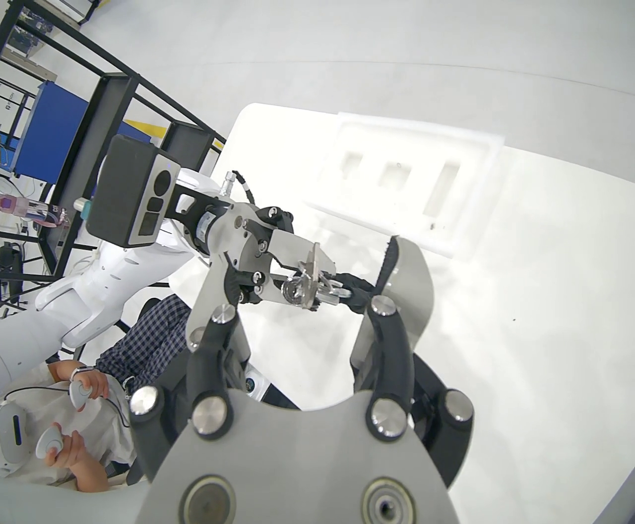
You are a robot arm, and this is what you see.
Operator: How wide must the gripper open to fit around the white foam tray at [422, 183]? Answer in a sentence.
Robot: The estimated width of the white foam tray at [422, 183] is 21 cm.
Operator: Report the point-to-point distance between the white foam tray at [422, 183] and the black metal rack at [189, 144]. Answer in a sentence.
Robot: The real-world distance between the white foam tray at [422, 183] and the black metal rack at [189, 144] is approximately 108 cm.
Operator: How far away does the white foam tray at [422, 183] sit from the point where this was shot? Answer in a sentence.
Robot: Along the camera's viewing axis, the white foam tray at [422, 183] is 40 cm out.
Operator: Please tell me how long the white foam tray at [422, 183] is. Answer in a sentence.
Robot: The actual length of the white foam tray at [422, 183] is close to 30 cm.
